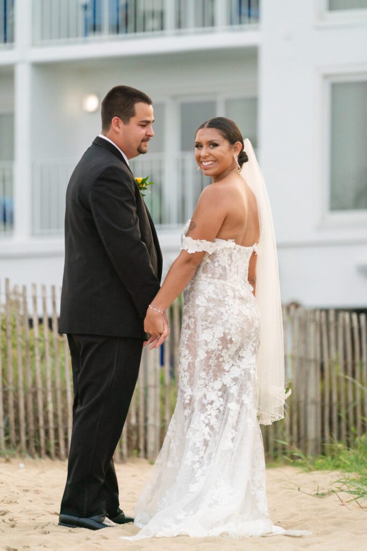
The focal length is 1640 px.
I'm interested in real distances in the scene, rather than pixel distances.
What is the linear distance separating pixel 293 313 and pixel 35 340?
284cm

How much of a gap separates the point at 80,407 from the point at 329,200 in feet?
53.6

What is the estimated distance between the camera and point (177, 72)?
2761cm

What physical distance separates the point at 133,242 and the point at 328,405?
768 centimetres

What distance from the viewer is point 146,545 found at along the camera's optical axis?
25.2ft

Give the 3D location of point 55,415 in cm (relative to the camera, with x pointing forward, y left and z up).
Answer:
(1481, 115, -126)

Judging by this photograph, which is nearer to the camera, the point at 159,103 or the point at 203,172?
the point at 203,172

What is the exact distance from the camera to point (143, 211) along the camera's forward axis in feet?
29.6

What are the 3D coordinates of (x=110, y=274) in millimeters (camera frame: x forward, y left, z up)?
(8648, 385, 7)

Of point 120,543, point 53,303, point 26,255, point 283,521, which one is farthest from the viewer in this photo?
point 26,255

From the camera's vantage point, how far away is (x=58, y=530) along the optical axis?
27.9 ft

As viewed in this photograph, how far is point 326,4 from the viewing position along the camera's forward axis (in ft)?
80.4

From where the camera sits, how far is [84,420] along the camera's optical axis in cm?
851

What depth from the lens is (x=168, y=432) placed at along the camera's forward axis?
8859 millimetres

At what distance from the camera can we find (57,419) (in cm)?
1475

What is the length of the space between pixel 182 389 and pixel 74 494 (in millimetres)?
859

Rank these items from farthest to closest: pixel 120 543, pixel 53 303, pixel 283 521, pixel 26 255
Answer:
1. pixel 26 255
2. pixel 53 303
3. pixel 283 521
4. pixel 120 543

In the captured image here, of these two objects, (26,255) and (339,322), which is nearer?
(339,322)

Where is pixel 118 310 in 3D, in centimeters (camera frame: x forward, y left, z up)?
(860, 34, -18)

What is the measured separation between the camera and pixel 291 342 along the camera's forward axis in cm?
1579

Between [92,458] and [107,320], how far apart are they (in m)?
0.72

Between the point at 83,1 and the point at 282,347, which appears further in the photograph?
the point at 83,1

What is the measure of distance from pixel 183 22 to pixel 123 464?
1374cm
